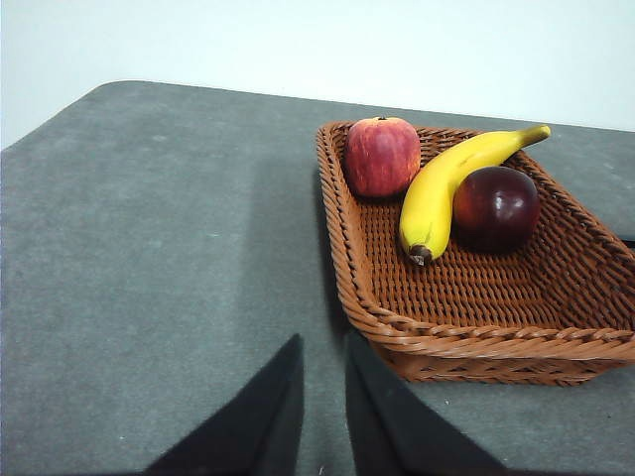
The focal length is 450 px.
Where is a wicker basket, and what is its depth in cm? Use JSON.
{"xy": [476, 338], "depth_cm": 20.9}
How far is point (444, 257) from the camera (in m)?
0.353
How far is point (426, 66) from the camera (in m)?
0.685
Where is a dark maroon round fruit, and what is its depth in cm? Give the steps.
Position in the image: (496, 205)
Edges: (496, 167), (496, 252)
Span in the image = 252 - 167 = 85 px
Actual span ≈ 6.7 cm
Distance = focal length × actual span / span in the image = 450 × 6.7 / 85 = 35.5 cm
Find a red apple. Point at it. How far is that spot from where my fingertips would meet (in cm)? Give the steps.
Where the fingertips would meet: at (328, 346), depth ≈ 12.3 cm
Red apple: at (382, 155), depth ≈ 37.8 cm
Forward = object depth - fingertip depth = 37.8 - 12.3 = 25.5 cm
Right of the fingertips ≈ 4.7 cm
Down from the fingertips ≈ -10.0 cm
Total distance = √(forward² + right² + down²) = √(25.5² + 4.7² + (-10.0)²) = 27.8 cm
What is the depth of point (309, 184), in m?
0.453
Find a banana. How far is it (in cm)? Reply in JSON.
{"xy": [446, 189], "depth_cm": 36.4}
